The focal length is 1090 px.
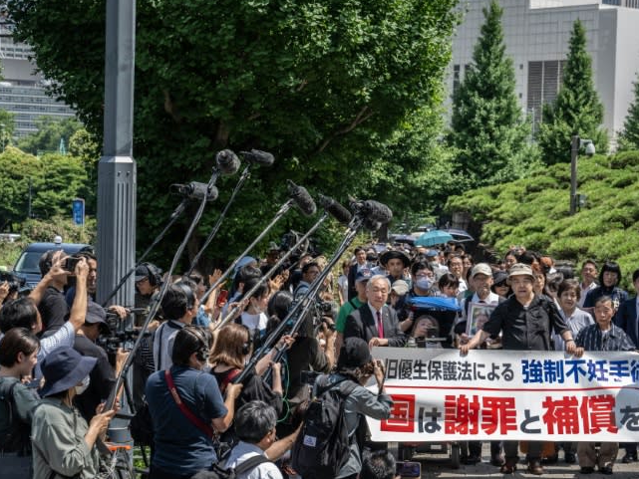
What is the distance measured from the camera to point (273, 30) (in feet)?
57.1

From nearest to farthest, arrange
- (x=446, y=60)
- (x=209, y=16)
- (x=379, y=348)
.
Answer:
(x=379, y=348) → (x=209, y=16) → (x=446, y=60)

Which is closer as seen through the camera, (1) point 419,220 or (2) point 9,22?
(2) point 9,22

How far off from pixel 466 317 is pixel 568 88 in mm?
49182

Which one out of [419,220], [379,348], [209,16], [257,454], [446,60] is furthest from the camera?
[419,220]

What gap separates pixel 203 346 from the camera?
248 inches

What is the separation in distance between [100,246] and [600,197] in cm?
1885

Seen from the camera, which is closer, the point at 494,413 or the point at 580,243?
the point at 494,413

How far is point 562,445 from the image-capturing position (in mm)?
10817

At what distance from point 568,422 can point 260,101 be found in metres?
9.67

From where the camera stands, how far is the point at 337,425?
6894 millimetres

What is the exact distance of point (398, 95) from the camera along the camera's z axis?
19.7 metres

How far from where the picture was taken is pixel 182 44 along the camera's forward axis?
702 inches

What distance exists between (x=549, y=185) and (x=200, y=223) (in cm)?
1610

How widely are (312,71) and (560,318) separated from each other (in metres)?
9.47

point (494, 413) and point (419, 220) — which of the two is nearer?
point (494, 413)

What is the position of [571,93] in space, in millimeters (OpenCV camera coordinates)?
(13377, -7773, 57377)

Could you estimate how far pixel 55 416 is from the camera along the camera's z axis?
5.73 metres

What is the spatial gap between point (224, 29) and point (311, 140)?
11.7 ft

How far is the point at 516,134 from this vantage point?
56.7 metres

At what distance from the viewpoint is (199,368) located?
21.0ft

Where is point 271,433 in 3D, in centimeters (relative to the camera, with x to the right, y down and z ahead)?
(-27, 109, 608)

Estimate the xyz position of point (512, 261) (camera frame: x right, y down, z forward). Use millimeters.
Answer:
(2804, 318, 15691)
